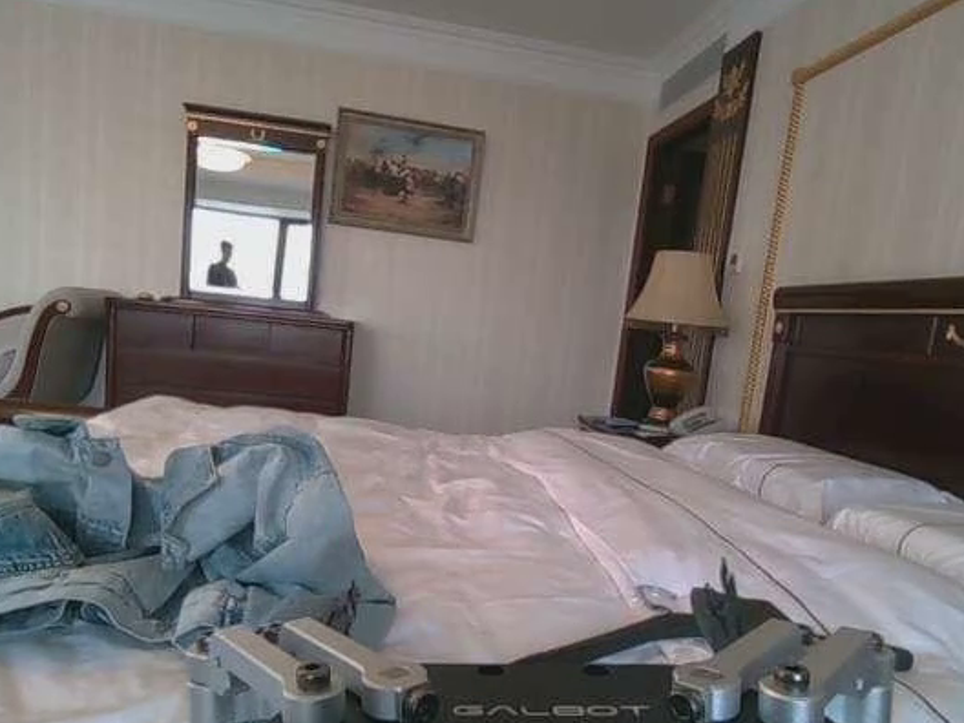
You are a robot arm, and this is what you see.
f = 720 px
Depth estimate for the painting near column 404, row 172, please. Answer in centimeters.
Approx. 391.3 cm.
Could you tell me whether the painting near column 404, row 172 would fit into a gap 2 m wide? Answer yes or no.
Yes.
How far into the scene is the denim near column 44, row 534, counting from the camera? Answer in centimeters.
Approx. 71.9 cm.
